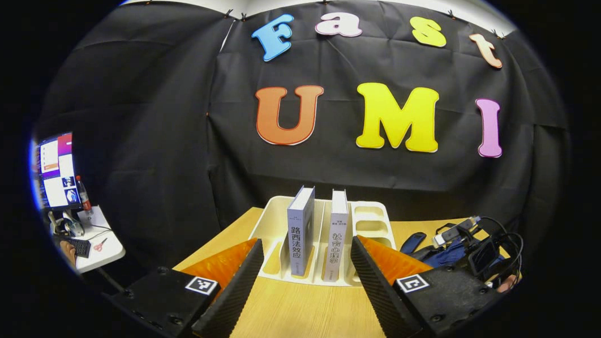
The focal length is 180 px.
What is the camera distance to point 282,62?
2.256 feet

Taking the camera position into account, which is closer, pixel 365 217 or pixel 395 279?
pixel 395 279

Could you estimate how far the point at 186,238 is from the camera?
698 millimetres

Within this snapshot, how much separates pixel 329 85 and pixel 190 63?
2.201 ft

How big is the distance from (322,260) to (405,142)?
56.8cm

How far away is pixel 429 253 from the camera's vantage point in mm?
381

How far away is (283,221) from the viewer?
536mm

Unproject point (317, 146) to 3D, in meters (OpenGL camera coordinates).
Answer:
(0.065, 0.098, -0.704)

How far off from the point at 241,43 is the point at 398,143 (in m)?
0.942

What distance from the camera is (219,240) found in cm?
52.6

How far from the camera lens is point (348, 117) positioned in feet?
2.160

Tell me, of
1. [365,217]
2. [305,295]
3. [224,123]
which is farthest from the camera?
[224,123]

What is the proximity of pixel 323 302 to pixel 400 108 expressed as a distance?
0.760 metres

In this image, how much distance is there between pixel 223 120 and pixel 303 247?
0.695m

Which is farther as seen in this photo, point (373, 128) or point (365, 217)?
point (373, 128)

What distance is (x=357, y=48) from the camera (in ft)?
1.963

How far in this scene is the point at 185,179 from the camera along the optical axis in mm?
702

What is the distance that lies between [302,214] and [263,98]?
611 millimetres

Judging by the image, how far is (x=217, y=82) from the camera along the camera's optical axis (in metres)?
0.727

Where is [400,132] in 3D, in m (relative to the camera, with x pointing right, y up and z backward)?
(0.387, 0.162, -0.615)

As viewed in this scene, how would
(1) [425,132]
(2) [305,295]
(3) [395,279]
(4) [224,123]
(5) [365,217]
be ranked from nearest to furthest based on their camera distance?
(3) [395,279] < (2) [305,295] < (5) [365,217] < (1) [425,132] < (4) [224,123]

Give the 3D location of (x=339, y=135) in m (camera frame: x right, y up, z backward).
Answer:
(0.149, 0.149, -0.677)

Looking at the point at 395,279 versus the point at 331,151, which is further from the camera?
the point at 331,151
